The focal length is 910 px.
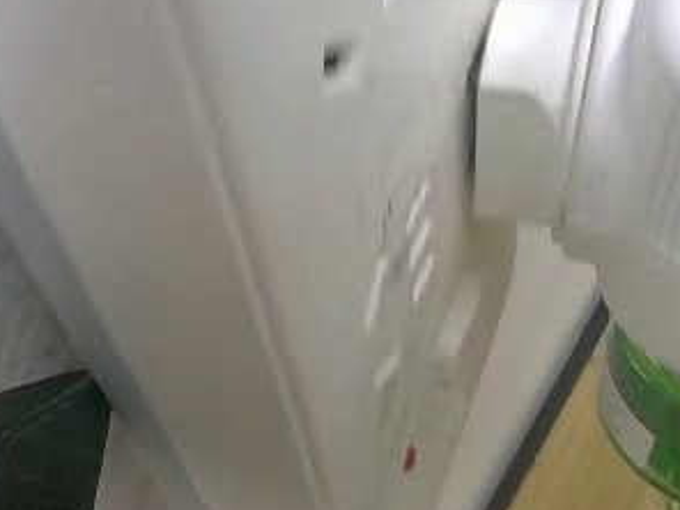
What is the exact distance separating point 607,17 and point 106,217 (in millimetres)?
63

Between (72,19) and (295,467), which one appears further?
(295,467)

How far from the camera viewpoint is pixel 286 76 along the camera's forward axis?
0.235 ft

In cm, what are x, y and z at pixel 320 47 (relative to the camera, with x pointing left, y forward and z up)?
(0.2, 7.5, 1.7)

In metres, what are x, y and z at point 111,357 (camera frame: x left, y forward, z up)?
(0.022, 0.085, -0.010)

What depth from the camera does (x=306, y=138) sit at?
76 millimetres

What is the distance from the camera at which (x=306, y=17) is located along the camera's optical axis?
7.2 centimetres

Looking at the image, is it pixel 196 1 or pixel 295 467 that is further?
pixel 295 467

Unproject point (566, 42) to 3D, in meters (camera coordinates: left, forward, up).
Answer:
(-0.026, 0.105, 0.024)

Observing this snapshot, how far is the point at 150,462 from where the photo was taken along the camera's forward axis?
10.3 centimetres

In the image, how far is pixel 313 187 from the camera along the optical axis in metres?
0.08

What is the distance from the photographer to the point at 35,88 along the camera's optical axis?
2.54 inches

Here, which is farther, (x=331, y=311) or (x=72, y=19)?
(x=331, y=311)

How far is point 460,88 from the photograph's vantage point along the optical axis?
0.10 m

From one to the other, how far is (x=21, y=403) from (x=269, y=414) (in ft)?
0.08

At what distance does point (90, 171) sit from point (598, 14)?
64mm

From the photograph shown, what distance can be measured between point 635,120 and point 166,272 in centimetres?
5.3

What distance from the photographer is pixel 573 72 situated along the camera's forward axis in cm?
10.2

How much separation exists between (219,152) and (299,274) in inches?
0.69

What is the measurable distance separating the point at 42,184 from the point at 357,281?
0.110ft

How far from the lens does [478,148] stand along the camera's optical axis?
111mm
